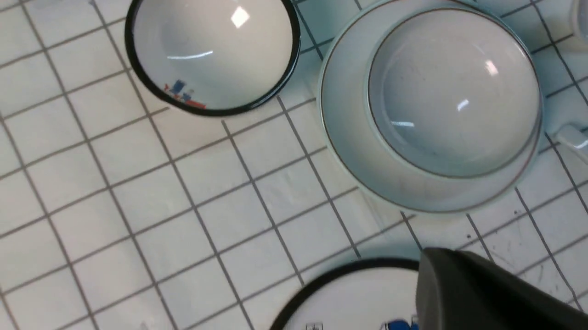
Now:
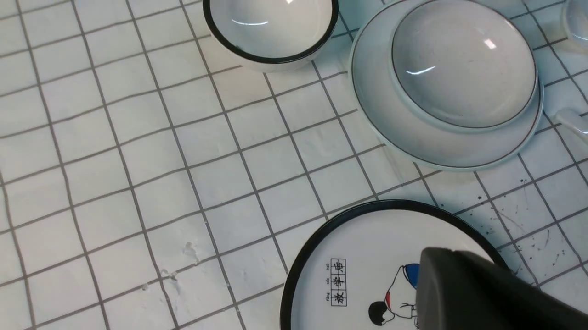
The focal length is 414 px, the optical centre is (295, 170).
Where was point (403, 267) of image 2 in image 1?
[386, 325]
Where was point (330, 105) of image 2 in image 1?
[298, 141]
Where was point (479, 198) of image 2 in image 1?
[468, 237]
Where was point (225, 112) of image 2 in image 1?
[172, 161]
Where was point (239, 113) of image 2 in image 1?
[190, 161]
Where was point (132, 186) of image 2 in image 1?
[70, 262]
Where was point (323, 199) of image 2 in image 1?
[294, 255]
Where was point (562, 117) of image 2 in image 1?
[563, 137]
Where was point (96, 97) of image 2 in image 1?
[11, 157]
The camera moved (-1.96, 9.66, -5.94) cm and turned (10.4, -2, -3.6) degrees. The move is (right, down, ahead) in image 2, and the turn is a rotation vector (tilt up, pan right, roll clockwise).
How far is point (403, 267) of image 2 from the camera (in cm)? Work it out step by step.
Same point in image 1: (386, 325)
Lens distortion: small
Without the rotation = (386, 325) rotated by (-10.4, 2, 3.6) degrees = (397, 427)
Disparity in y = 427 - 267 = 160 px
Pixels from centre = 427 - 170 = 257 px
Depth = (focal length * move down - pixels from centre * move ahead) / disparity = (414 * 9.66 - 257 * (-5.94)) / 160 = (3999.24 - (-1526.58)) / 160 = 5525.82 / 160 = 34.5 cm
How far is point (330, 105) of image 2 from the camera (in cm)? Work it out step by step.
Same point in image 1: (298, 141)
Lens distortion: small
Without the rotation = (298, 141) rotated by (-10.4, 2, 3.6) degrees = (312, 217)
Disparity in y = 217 - 105 = 112 px
Pixels from centre = 217 - 170 = 47 px
Depth = (focal length * move down - pixels from centre * move ahead) / disparity = (414 * 9.66 - 47 * (-5.94)) / 112 = (3999.24 - (-279.18)) / 112 = 4278.42 / 112 = 38.2 cm
